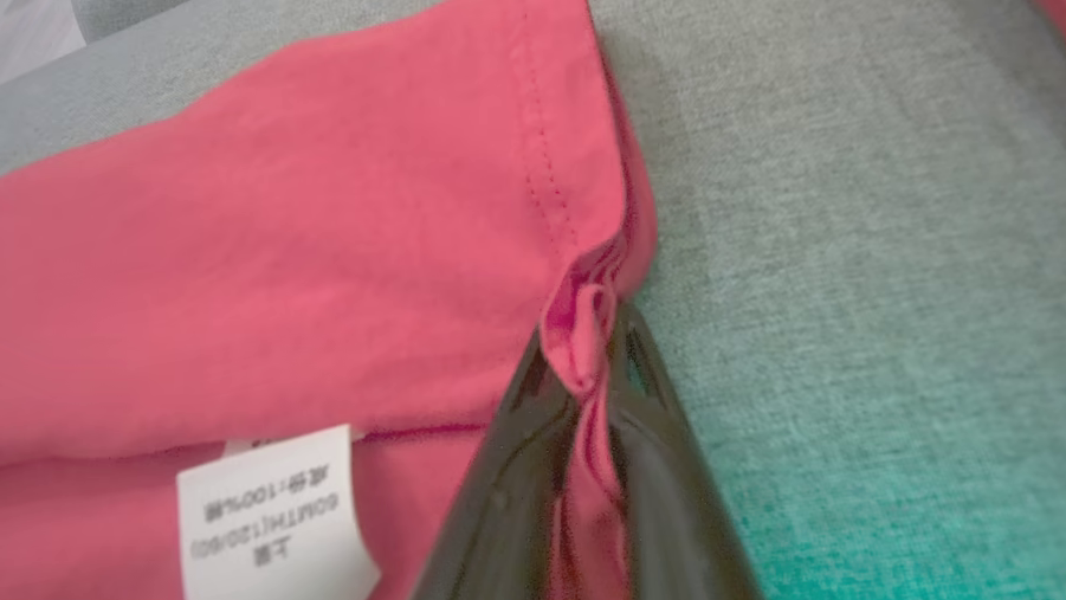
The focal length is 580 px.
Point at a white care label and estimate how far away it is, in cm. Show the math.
Location: (275, 531)
Opposite edges: (183, 569), (361, 534)
Size in the image = √((361 − 183)² + (569 − 534)²) = 181 px
Physical size ≈ 2.5 cm
Distance from the camera = focal length × physical size / size in the image = 580 × 2.5 / 181 = 8.0 cm
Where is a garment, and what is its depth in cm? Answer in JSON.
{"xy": [298, 194], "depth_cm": 12.2}
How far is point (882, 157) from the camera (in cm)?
10.6
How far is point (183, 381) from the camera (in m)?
0.108
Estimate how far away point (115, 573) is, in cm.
9.8
